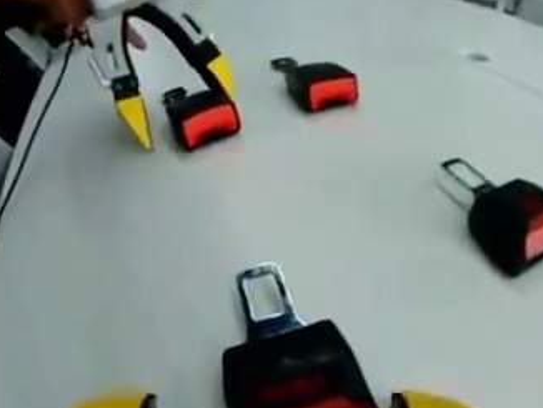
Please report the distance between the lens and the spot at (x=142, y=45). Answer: 12.2 inches
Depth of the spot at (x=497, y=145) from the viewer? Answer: 9.5 inches
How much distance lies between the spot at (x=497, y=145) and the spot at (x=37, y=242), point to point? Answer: 14.4 inches
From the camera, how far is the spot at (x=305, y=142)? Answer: 10.4 inches
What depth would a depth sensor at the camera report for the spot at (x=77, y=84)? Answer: 20.9 inches
